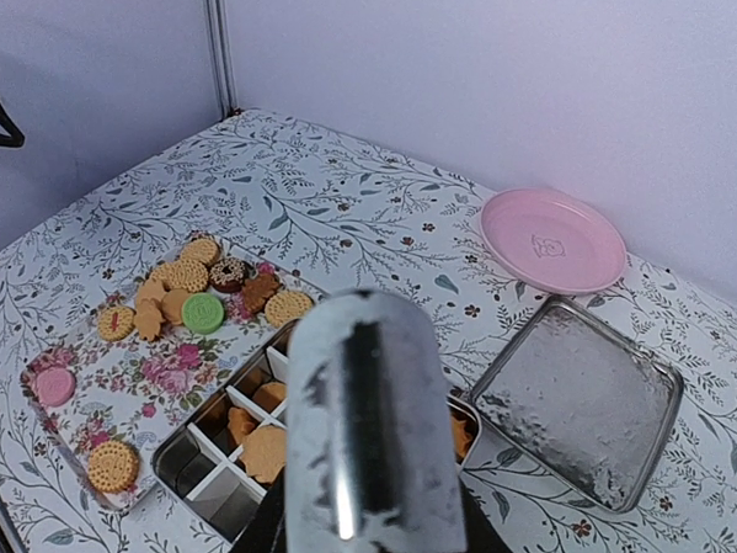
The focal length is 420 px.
I want to know how far the spot at pixel 255,126 is from the camera. Give it in m.
=> ~0.743 m
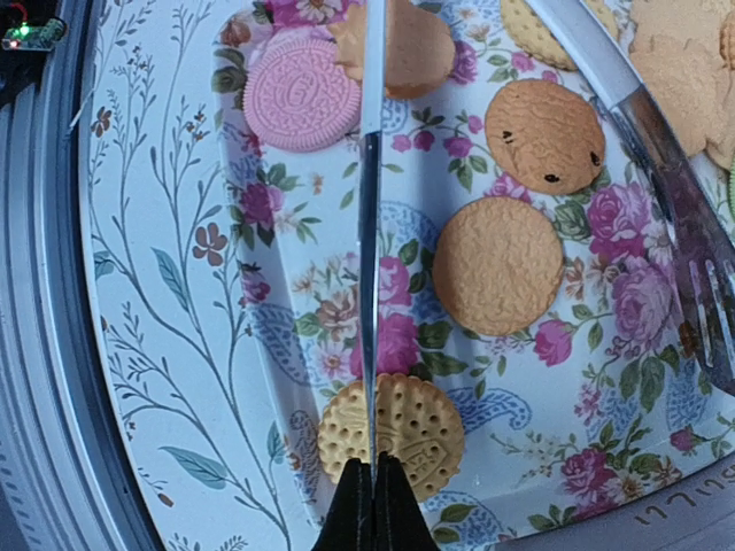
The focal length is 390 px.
I want to know how far the spot at pixel 233,385 is from the camera. Give it in m.
=> ~0.138 m
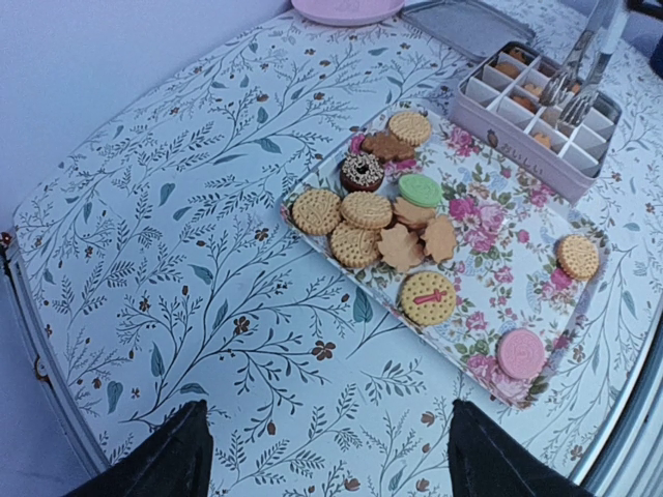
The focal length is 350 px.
I want to know how far the spot at pixel 577,244 is from the camera. Give it in m.
=> ~0.294 m
